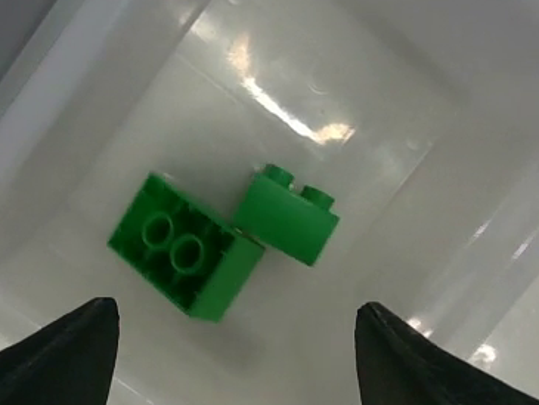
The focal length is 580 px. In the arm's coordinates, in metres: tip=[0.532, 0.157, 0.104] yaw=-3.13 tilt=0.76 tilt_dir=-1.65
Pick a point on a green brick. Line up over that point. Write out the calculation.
Green brick: pixel (195, 259)
Spot straight below the gripper: (226, 279)
Gap right in the picture ≈ -0.010 m
Gap up in the picture ≈ 0.006 m
Picture right, in the arm's axes = (cos(yaw), sin(yaw)) = (cos(-3.13), sin(-3.13)) = (-1.000, -0.012)
Picture up, in the arm's axes = (-sin(yaw), cos(yaw)) = (0.012, -1.000)
Move = gap right × picture right + gap up × picture up = -0.010 × (-1.000, -0.012) + 0.006 × (0.012, -1.000) = (0.010, -0.006) m
Target = tip + move = (0.532, 0.157) + (0.010, -0.006) = (0.542, 0.151) m
Length of the move = √(0.010² + (-0.006)²) = 0.012 m
Lined up before moving (within 0.02 m)? 0.012 < 0.02, so yes
